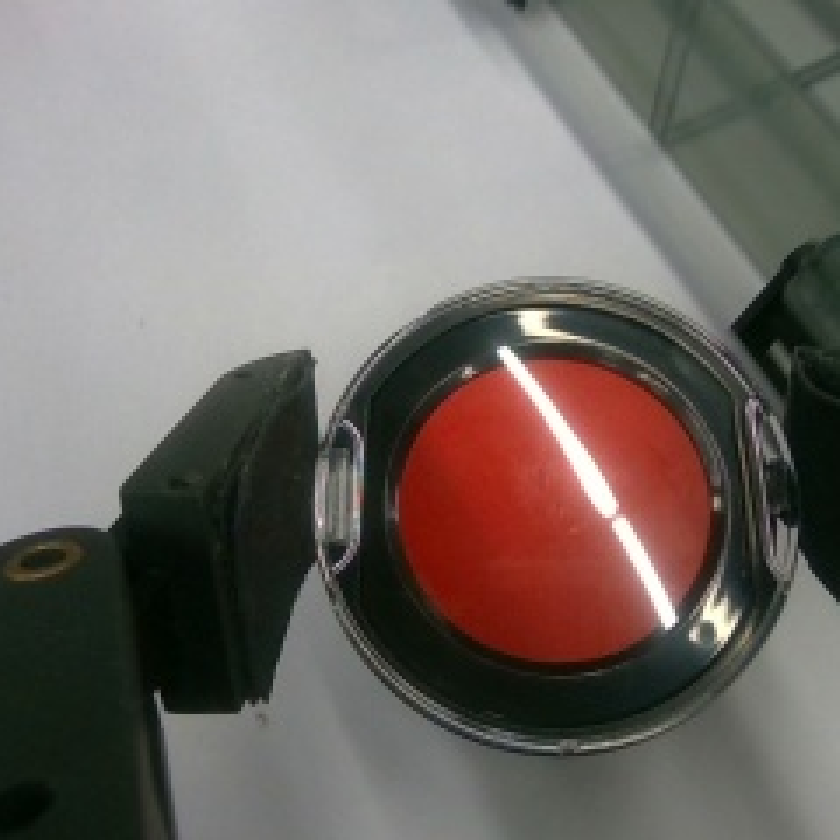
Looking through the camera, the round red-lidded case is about 8.8 cm away.
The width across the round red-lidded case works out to 5.5 cm.
